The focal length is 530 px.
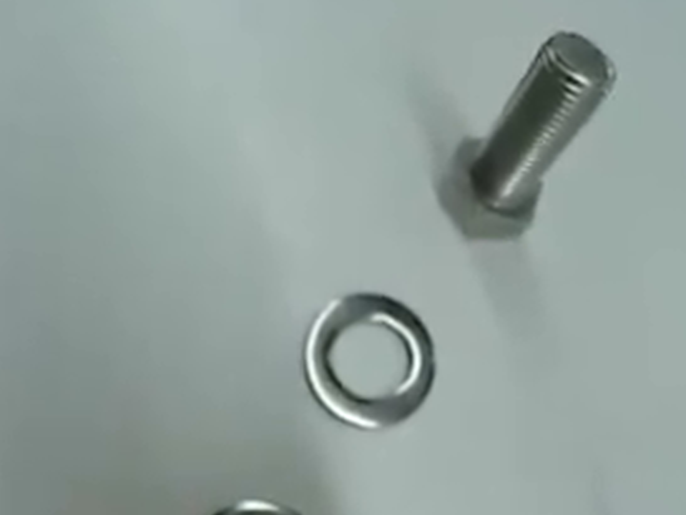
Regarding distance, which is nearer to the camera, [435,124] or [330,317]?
[330,317]

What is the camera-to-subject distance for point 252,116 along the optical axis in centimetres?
16.3

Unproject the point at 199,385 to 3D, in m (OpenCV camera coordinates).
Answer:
(-0.035, 0.032, 0.126)

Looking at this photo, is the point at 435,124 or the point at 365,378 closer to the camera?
the point at 365,378

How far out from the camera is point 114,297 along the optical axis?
5.18 inches

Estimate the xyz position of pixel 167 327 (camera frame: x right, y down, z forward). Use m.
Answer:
(-0.045, 0.018, 0.131)

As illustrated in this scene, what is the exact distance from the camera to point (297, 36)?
182mm

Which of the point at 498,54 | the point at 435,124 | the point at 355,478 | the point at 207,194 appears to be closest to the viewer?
the point at 355,478

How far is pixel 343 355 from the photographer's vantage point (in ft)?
0.444

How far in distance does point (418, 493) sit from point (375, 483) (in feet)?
0.038

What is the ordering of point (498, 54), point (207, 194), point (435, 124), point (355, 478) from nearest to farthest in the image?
point (355, 478) < point (207, 194) < point (435, 124) < point (498, 54)

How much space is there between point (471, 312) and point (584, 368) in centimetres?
4.0

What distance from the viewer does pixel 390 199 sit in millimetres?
158

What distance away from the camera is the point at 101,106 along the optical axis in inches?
6.19

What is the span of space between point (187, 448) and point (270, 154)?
0.288ft

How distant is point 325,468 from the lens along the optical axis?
12.3 cm

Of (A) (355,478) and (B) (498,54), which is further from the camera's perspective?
(B) (498,54)

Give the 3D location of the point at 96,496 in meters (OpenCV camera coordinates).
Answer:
(-0.058, 0.058, 0.110)

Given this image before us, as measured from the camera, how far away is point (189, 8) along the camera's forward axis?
0.182 m

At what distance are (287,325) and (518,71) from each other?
137 mm

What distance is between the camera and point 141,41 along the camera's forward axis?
0.172m

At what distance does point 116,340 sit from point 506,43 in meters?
0.183

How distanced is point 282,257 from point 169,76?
0.251 ft
